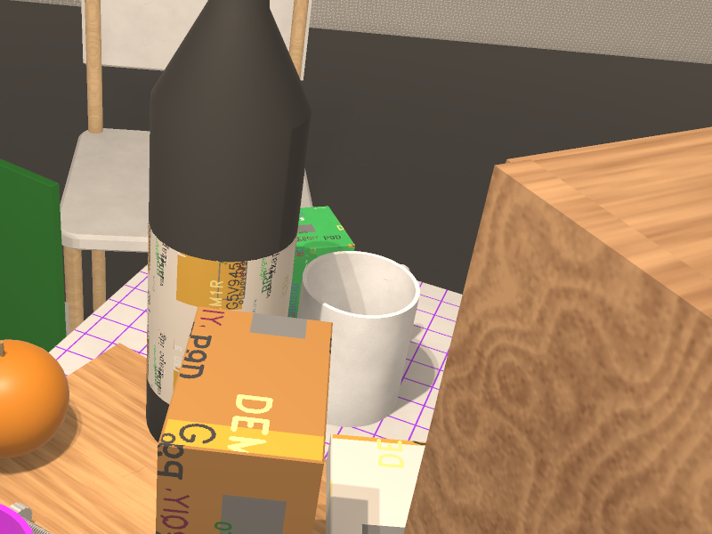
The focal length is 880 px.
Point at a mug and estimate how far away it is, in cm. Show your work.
Position in the image: (358, 337)
Opposite edges: (333, 425), (367, 253)
Size in the image = √((367 − 333)² + (425 − 253)²) = 175 px
Physical size ≈ 12.4 cm
Distance = focal length × physical size / size in the image = 880 × 12.4 / 175 = 62.4 cm
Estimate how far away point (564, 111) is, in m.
3.49
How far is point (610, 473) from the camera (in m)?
0.30
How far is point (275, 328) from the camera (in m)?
0.41
